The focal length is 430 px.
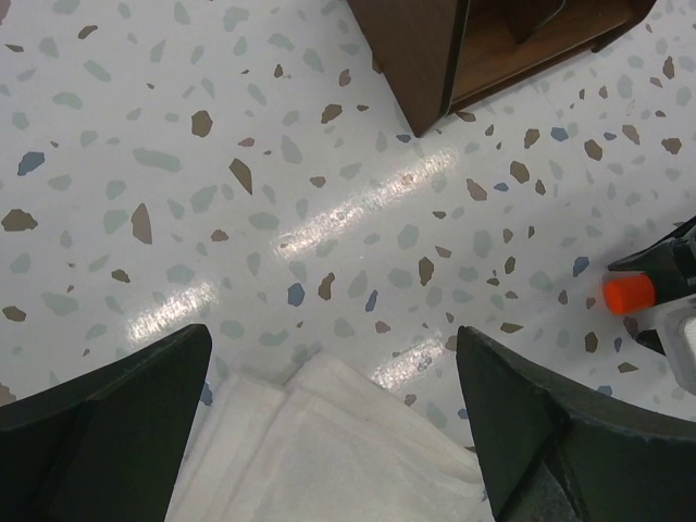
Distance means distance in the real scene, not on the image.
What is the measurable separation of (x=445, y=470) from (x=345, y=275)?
0.470 feet

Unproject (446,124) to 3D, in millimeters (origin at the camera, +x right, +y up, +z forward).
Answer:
(70, 107, 324)

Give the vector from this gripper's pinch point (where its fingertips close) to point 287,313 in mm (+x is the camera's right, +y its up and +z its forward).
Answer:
(-38, -10, 144)

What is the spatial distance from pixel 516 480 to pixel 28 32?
1.213ft

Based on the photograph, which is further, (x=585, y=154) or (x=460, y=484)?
(x=585, y=154)

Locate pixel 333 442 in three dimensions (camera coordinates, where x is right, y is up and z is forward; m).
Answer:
(-0.013, -0.109, 0.260)

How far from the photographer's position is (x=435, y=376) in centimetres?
30.7

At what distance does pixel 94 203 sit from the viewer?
0.276 m

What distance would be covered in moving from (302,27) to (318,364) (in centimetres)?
24.2

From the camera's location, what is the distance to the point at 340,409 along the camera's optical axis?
26.2 cm

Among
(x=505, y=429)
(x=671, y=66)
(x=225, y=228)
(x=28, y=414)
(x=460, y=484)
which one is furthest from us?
(x=671, y=66)

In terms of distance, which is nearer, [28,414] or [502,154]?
[28,414]

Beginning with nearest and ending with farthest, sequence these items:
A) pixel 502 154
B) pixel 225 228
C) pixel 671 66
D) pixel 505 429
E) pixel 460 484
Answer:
pixel 505 429, pixel 460 484, pixel 225 228, pixel 502 154, pixel 671 66

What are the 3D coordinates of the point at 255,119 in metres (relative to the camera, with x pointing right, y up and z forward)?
(-0.071, 0.103, 0.299)

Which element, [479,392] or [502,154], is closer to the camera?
[479,392]

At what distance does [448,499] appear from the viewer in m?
0.263

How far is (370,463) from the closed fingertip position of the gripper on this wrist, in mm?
153

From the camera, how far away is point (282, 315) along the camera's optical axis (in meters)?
0.292

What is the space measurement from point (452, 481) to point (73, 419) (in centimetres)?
24.1

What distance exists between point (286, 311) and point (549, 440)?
0.228 m

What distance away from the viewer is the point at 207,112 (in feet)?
0.961

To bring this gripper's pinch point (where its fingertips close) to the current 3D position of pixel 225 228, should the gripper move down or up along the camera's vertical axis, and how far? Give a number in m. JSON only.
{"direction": "up", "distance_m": 0.049}

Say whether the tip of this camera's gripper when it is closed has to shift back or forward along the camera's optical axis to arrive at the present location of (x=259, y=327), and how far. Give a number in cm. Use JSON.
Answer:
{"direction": "forward", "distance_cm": 14.0}

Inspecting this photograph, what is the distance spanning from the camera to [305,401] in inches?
10.11

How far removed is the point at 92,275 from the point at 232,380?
0.375 ft

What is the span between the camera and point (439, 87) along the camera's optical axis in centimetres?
26.0

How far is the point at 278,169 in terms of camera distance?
29.9 centimetres
